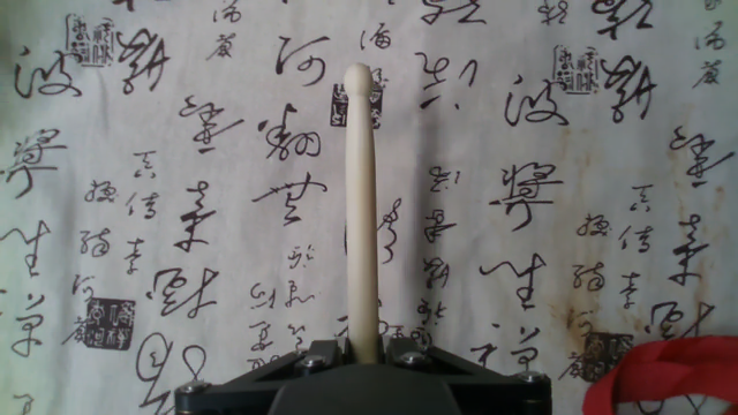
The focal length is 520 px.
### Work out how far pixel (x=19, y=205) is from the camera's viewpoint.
~12.7 inches

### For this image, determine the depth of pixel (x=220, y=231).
~12.7 inches

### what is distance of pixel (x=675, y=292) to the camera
~12.6 inches

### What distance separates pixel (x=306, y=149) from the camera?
~12.8 inches

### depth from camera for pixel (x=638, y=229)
~12.7 inches

